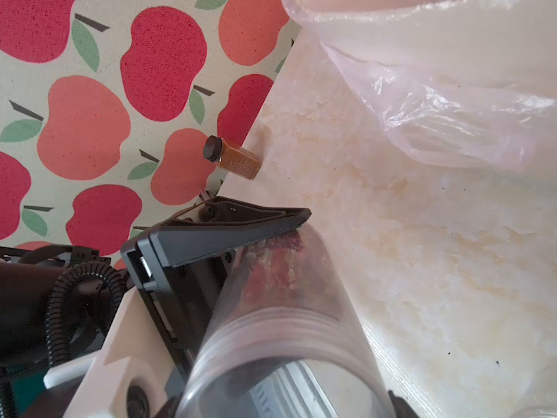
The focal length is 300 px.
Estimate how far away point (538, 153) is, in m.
0.145
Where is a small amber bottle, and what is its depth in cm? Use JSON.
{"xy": [223, 152], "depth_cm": 54.7}
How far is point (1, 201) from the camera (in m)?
0.555
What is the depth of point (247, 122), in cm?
71.1
